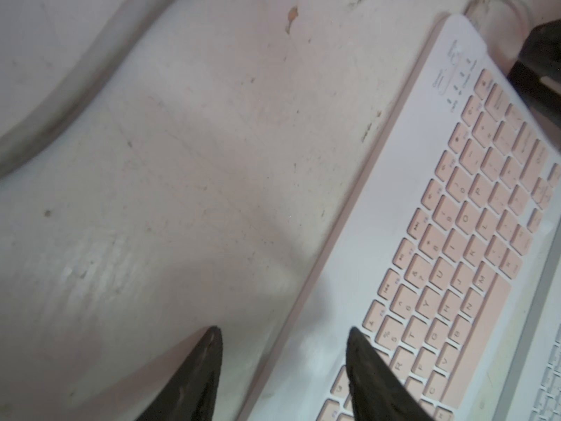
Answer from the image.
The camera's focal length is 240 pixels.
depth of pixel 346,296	4.5 inches
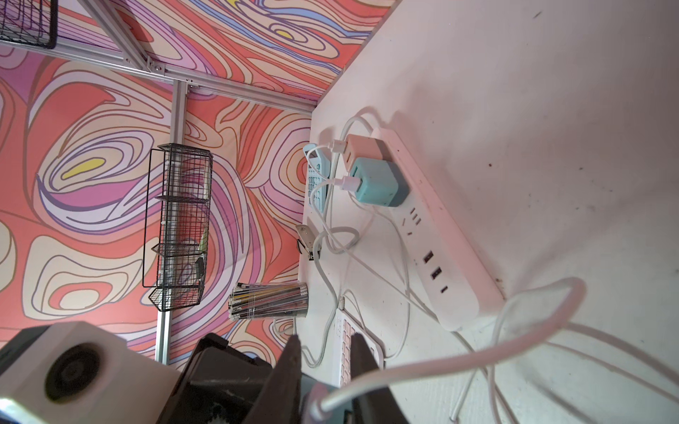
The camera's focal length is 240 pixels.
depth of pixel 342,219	17.8 inches
